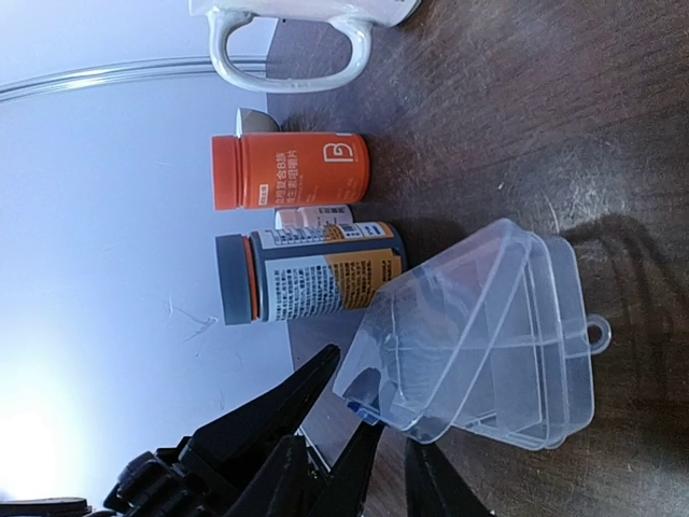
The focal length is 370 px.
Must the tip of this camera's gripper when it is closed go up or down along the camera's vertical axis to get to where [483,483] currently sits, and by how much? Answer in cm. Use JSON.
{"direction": "down", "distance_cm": 6.3}

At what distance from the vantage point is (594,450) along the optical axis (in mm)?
96

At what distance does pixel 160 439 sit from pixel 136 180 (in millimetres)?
499

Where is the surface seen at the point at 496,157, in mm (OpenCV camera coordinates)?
(60, -40, 137)

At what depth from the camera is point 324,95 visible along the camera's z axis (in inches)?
12.81

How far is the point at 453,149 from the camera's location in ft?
0.532

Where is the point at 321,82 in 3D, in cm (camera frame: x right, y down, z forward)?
(-1.5, -9.2, 17.8)

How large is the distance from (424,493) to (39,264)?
757 mm

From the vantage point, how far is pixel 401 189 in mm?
213

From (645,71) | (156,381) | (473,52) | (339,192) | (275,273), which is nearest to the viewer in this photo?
(645,71)

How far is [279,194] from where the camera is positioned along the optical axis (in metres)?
0.233

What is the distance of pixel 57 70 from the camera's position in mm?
514

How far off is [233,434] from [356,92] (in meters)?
0.239

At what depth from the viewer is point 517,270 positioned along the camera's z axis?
0.302 feet

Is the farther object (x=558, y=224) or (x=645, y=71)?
(x=558, y=224)

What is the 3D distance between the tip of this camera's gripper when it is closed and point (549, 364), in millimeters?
65

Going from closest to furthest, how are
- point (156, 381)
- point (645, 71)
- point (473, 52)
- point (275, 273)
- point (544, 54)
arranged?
1. point (645, 71)
2. point (544, 54)
3. point (473, 52)
4. point (275, 273)
5. point (156, 381)

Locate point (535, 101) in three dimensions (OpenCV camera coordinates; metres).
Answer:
(0.067, -0.056, 0.112)

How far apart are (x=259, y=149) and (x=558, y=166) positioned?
0.574ft

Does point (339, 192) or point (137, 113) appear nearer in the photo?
point (339, 192)

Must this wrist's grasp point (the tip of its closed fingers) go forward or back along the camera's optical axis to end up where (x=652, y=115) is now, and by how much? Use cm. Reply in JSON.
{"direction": "back", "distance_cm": 2.0}

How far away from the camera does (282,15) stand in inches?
6.29

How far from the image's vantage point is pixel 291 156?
0.226 meters

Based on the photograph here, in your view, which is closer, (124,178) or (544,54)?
(544,54)

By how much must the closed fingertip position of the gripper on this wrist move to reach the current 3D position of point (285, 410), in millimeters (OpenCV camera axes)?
(-30, 15, 61)

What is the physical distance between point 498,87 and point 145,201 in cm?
64.8

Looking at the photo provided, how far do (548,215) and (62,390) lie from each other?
788 millimetres
